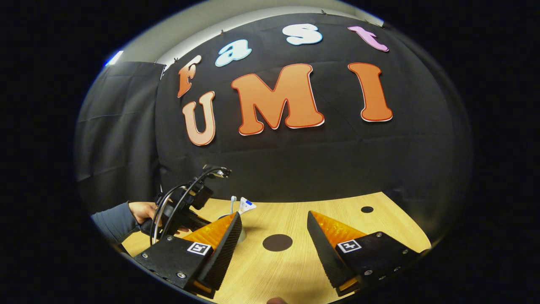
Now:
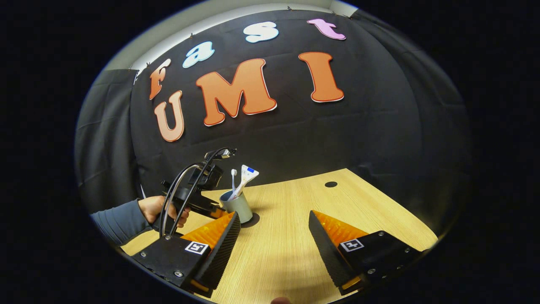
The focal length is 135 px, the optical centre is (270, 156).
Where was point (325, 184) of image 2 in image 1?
[362, 208]
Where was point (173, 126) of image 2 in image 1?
[203, 129]
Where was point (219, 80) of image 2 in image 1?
[259, 84]
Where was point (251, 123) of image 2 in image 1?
[293, 137]
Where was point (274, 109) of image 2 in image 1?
[321, 125]
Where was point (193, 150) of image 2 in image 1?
[222, 158]
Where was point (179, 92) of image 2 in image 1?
[212, 93]
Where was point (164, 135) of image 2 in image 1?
[191, 138]
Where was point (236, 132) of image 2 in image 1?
[275, 146]
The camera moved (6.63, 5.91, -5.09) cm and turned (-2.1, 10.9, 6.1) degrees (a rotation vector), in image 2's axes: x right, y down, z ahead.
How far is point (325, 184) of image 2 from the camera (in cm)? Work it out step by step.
Match in image 1: (362, 208)
Lens distortion: too large to triangulate
Depth ≈ 51.8 cm
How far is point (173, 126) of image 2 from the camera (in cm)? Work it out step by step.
Match in image 1: (203, 129)
Lens distortion: too large to triangulate
Depth ≈ 62.4 cm
